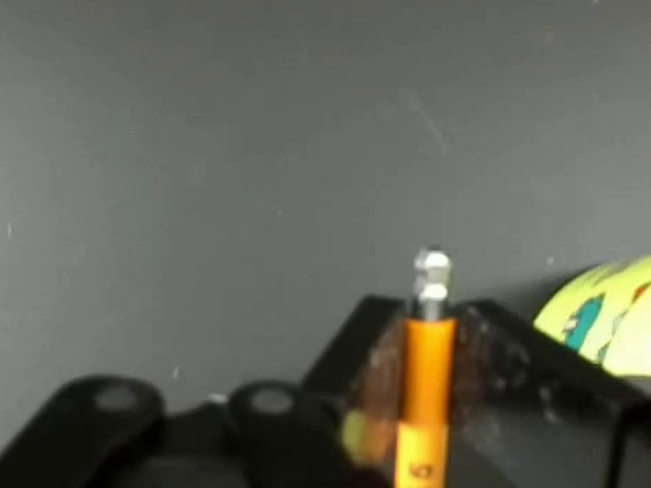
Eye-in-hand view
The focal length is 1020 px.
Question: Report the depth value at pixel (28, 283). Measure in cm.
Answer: 30.2 cm

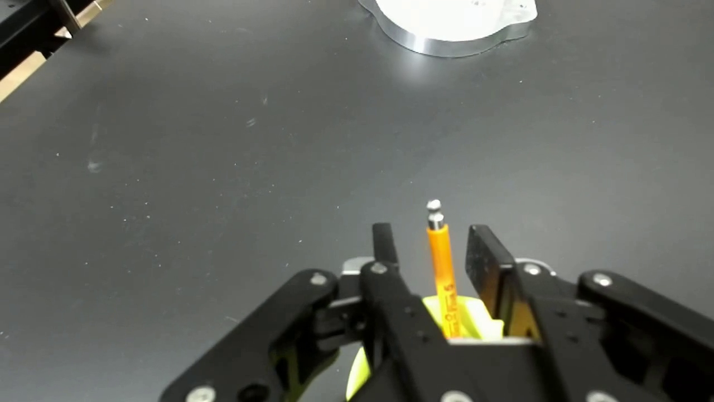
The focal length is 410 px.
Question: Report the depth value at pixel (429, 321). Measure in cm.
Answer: 9.4 cm

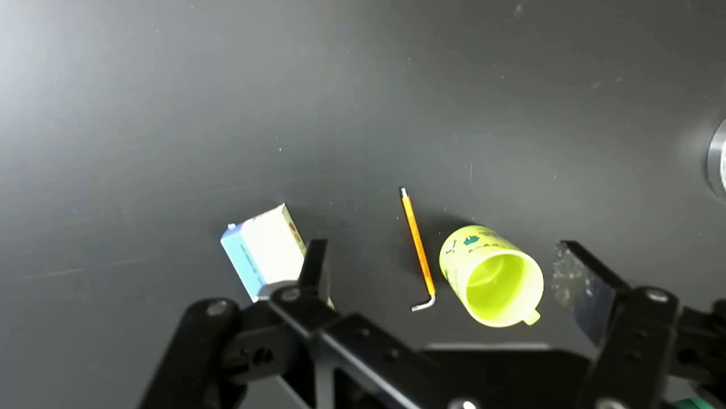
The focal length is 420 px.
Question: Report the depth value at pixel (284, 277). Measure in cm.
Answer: 46.1 cm

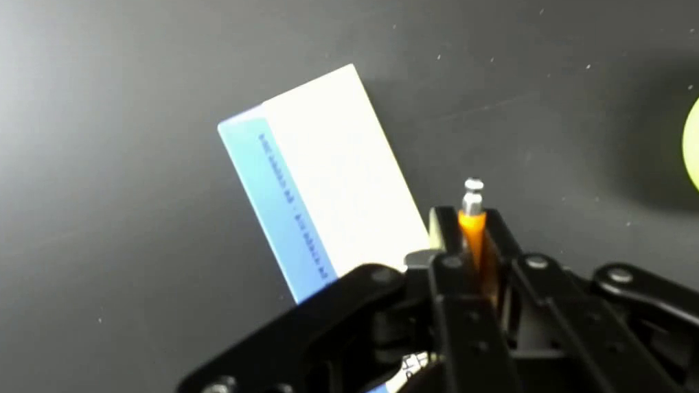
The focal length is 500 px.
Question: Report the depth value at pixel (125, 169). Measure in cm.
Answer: 29.7 cm

